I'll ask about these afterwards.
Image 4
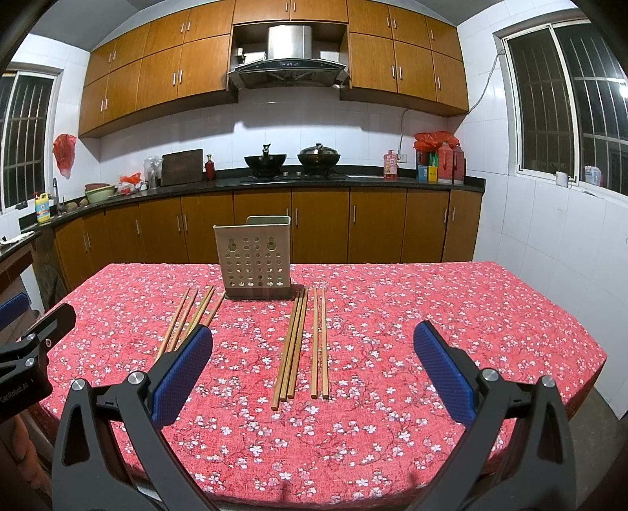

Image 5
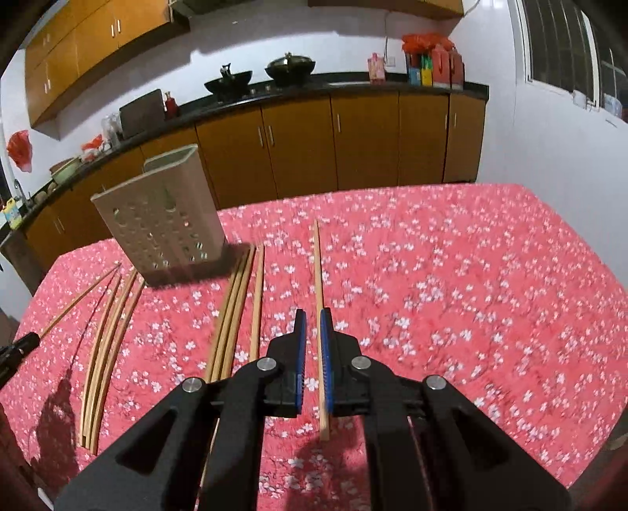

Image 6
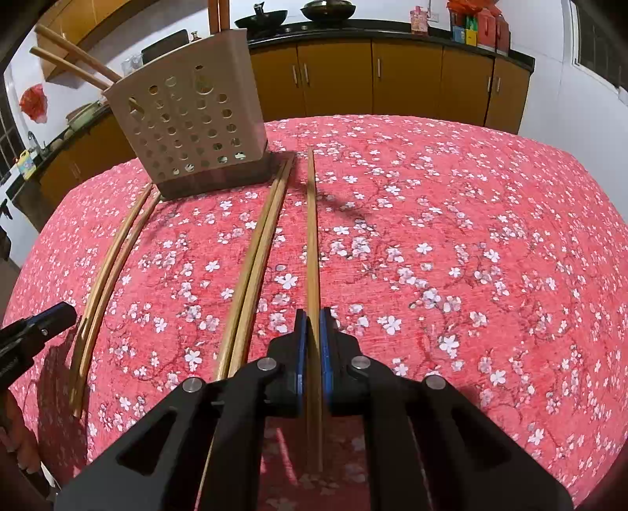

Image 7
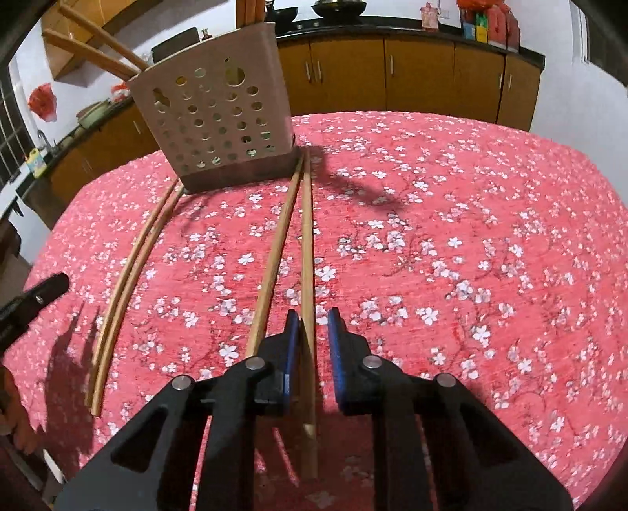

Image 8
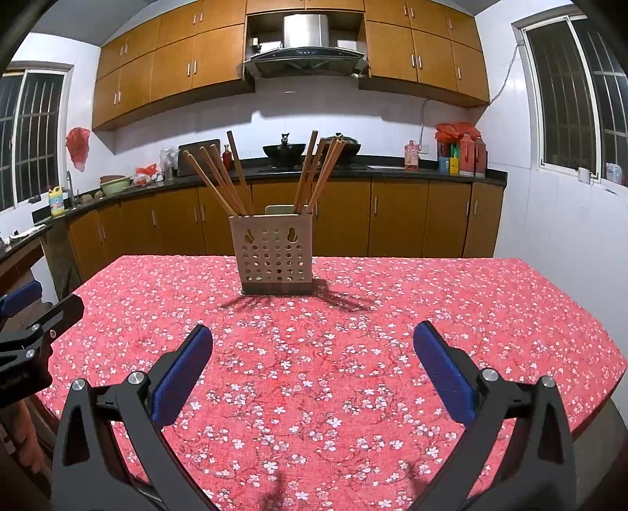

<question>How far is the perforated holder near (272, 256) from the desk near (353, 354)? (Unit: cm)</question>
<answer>20.1</answer>
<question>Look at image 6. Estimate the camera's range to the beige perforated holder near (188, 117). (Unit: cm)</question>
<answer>15.9</answer>
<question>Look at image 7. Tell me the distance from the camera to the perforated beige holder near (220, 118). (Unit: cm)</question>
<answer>17.0</answer>
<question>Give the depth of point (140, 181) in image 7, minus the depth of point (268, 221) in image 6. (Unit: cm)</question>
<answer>11.3</answer>
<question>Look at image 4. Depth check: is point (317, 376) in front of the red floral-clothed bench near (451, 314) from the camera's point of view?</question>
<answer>Yes</answer>
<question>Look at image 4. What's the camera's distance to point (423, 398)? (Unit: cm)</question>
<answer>22.9</answer>
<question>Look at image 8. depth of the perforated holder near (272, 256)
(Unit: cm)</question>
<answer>39.4</answer>
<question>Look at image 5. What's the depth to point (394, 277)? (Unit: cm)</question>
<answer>24.7</answer>
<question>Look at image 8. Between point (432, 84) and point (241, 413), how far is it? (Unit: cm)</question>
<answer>212.3</answer>
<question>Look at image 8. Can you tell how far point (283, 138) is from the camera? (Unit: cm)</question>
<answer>153.8</answer>
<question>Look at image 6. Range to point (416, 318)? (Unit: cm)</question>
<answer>12.5</answer>
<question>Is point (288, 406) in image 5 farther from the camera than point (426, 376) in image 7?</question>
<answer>No</answer>
